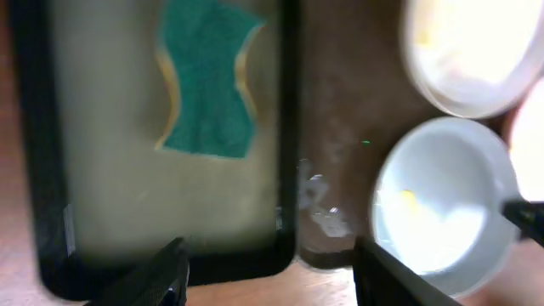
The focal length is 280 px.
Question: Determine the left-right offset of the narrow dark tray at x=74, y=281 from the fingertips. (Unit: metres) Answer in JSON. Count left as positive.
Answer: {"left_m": 0.152}

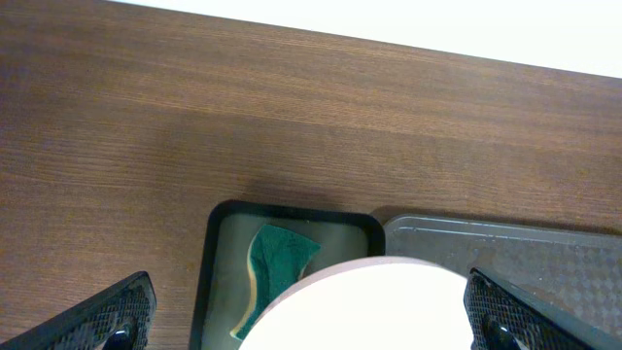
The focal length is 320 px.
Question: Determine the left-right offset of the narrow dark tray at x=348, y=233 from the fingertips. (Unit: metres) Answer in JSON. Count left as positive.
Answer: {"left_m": -0.043}

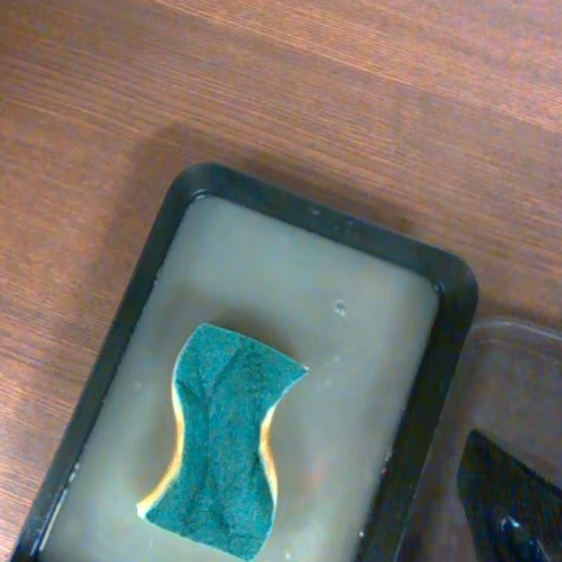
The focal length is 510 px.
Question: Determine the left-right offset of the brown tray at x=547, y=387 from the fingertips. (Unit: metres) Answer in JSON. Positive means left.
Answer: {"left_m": -0.210}

